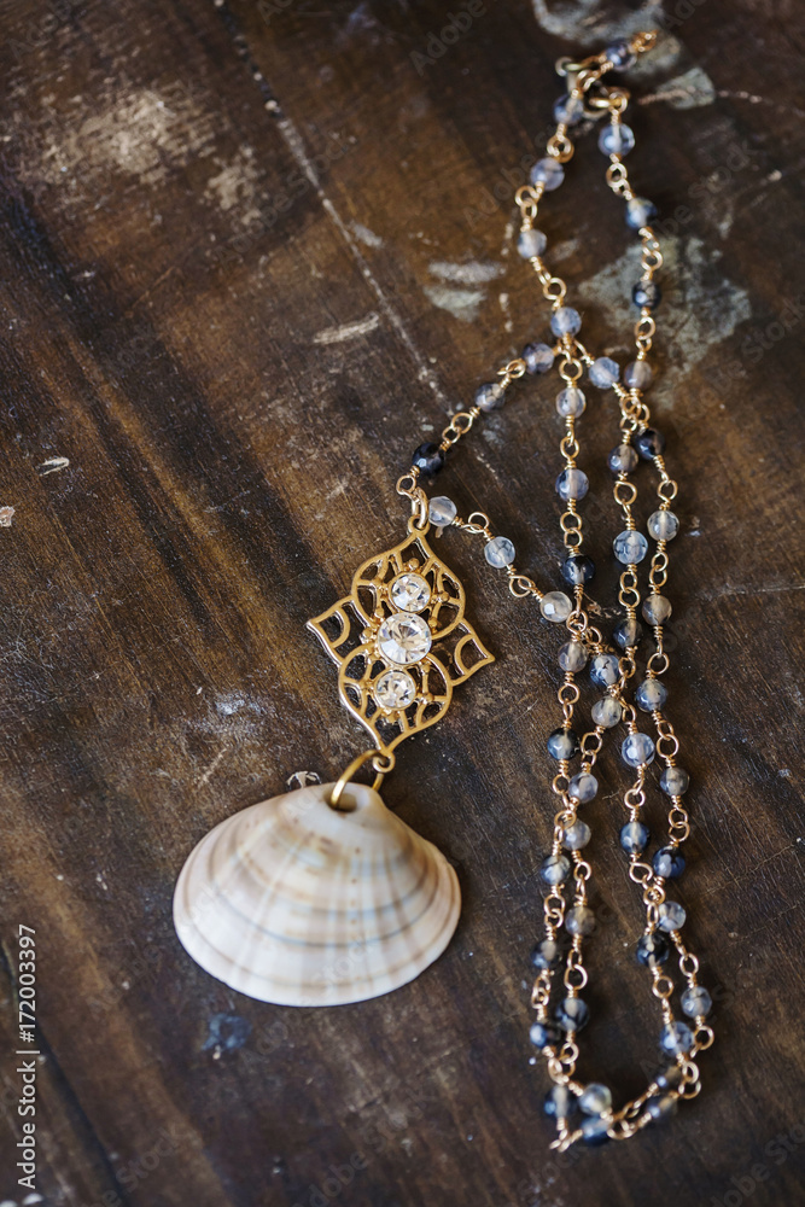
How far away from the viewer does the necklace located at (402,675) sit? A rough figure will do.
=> The camera is 9 inches from the necklace located at (402,675).
